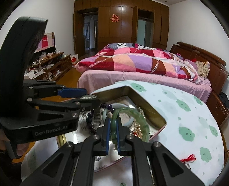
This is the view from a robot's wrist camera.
Operator: How far from the camera would you say the tin at 150,113 is, in m? Round it.
Robot: ~0.2 m
Operator: How far from the camera would you say point 106,25 is, in m? Round it.
Robot: ~2.3 m
Operator: How far from the camera would you say point 146,33 is, in m? Round it.
Robot: ~2.7 m
Operator: How far from the camera would you say point 73,64 is, in m? Round it.
Robot: ~2.2 m
